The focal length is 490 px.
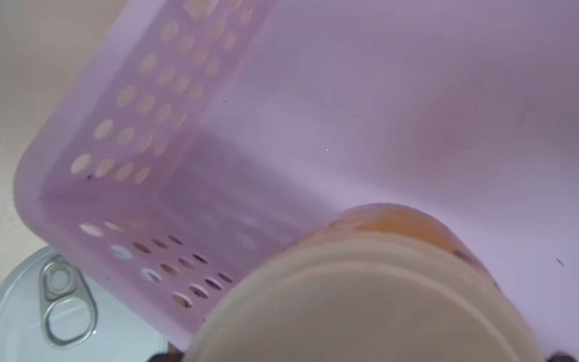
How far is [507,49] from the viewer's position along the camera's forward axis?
0.797 feet

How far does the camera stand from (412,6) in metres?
0.26

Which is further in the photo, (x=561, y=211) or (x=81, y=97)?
(x=561, y=211)

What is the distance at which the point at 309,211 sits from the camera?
260 millimetres

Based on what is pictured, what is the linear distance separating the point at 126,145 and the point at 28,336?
7.7cm

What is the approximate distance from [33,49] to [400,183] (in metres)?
0.22

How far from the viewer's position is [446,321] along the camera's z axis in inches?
3.29

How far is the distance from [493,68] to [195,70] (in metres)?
0.15

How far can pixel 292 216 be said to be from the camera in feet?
0.86

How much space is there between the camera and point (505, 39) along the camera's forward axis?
24.4 cm

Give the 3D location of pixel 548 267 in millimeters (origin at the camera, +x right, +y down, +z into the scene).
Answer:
(129, 41, 234)

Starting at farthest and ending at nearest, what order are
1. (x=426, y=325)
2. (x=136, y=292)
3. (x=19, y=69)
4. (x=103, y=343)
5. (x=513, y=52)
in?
(x=19, y=69)
(x=513, y=52)
(x=103, y=343)
(x=136, y=292)
(x=426, y=325)

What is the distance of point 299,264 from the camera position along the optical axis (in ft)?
0.30

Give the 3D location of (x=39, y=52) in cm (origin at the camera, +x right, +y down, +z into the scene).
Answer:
(-13.7, -7.0, 29.7)

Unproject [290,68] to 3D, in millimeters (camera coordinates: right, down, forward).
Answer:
(2, -58, 267)

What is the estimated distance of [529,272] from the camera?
236mm

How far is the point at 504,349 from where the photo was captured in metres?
0.08

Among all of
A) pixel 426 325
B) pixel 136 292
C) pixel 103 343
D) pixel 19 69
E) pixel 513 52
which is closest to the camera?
pixel 426 325

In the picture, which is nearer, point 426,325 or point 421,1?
point 426,325

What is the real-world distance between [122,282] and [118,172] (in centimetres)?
6.0

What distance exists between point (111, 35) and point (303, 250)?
0.465 ft

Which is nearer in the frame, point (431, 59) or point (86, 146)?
point (86, 146)

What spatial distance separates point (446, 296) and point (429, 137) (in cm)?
17.7
